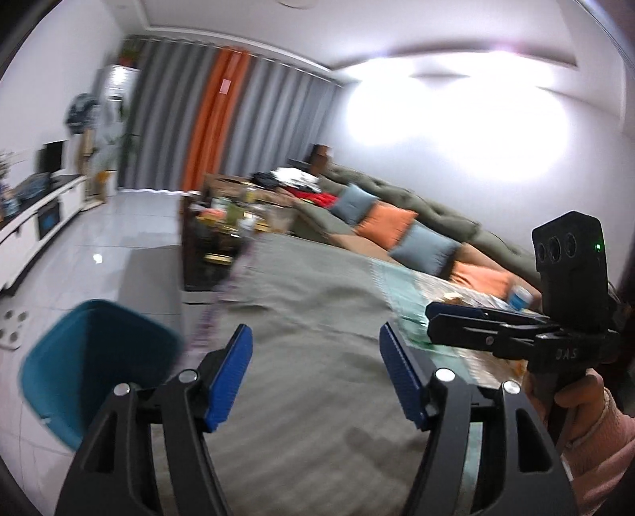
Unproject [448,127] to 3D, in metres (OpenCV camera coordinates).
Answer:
(1.283, -1.295, 1.936)

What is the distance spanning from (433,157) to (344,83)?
237.7 cm

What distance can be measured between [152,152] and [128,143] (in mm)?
398

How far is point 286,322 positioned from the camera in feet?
0.804

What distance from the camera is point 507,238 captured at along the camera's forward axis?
1500 millimetres

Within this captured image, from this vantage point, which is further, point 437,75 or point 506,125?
point 437,75

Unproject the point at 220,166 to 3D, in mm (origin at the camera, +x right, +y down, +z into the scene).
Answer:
(-1403, -1326, 3207)

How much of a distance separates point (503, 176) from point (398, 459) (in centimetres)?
217.1

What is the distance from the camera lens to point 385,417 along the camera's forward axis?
0.565 ft

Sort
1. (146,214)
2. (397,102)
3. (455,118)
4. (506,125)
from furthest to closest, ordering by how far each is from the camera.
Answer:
1. (397,102)
2. (146,214)
3. (455,118)
4. (506,125)

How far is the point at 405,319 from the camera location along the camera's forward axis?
0.331 m

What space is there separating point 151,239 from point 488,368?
7.228 feet

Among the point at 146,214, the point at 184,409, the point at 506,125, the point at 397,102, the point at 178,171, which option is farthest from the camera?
the point at 178,171

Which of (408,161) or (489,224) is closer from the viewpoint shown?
(489,224)

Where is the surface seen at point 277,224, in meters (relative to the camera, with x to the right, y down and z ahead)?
(-0.194, -0.162, 1.184)

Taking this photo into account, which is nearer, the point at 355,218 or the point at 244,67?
the point at 355,218

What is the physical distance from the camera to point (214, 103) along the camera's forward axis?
8.800ft

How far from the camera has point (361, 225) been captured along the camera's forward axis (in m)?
2.147

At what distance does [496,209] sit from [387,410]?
6.698ft

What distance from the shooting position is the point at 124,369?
0.248m

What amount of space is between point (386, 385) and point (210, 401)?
0.621ft

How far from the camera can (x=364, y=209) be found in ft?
7.376

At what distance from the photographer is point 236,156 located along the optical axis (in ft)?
10.653
